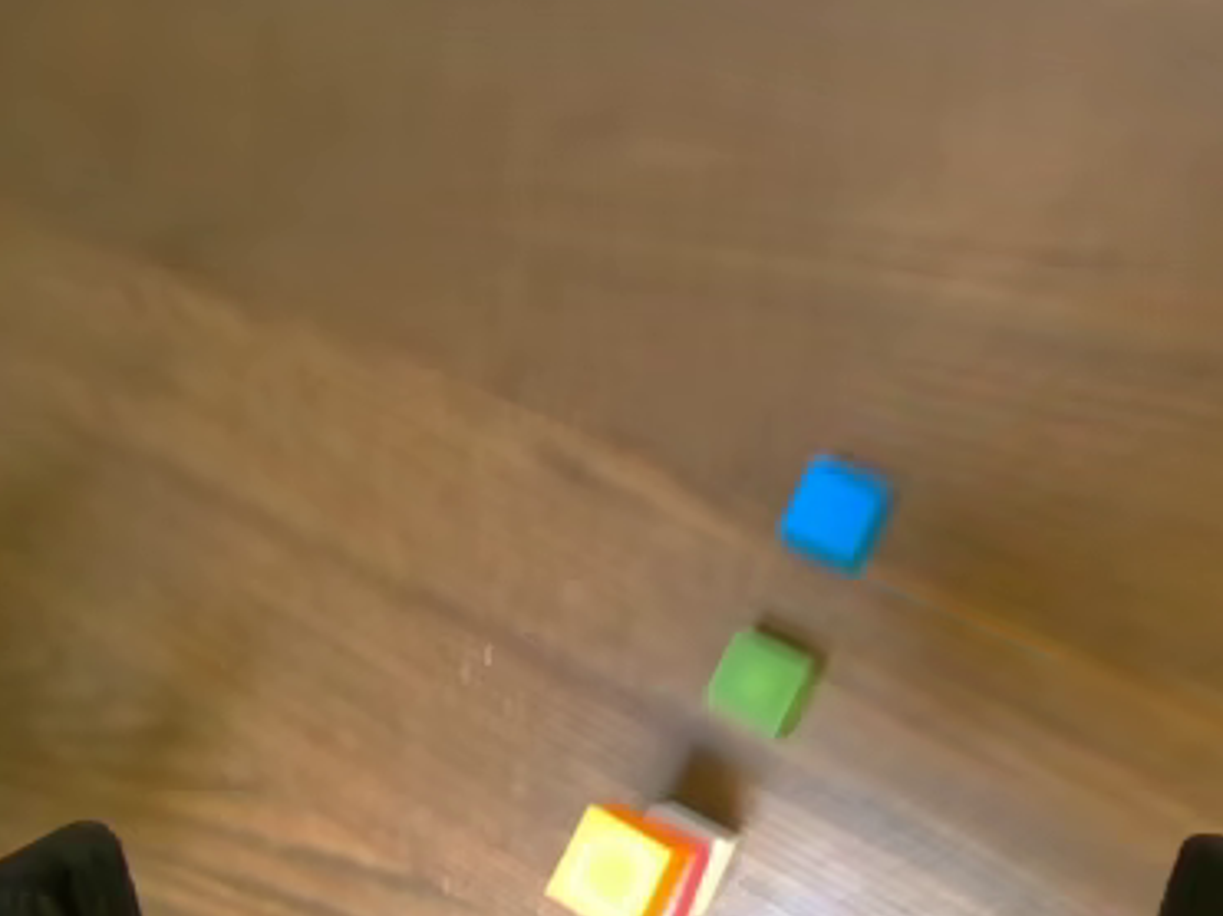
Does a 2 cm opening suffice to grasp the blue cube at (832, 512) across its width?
No

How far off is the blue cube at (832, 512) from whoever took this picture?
0.354 m

